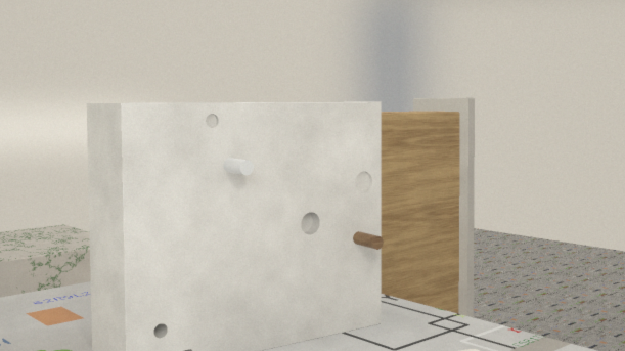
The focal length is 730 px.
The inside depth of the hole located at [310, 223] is 1cm.
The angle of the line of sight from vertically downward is 84 deg.
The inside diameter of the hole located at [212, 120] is 1cm.
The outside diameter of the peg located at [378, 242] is 1cm.
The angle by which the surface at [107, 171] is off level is 90 deg.
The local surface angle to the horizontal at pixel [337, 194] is 90 deg.
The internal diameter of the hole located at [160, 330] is 1cm.
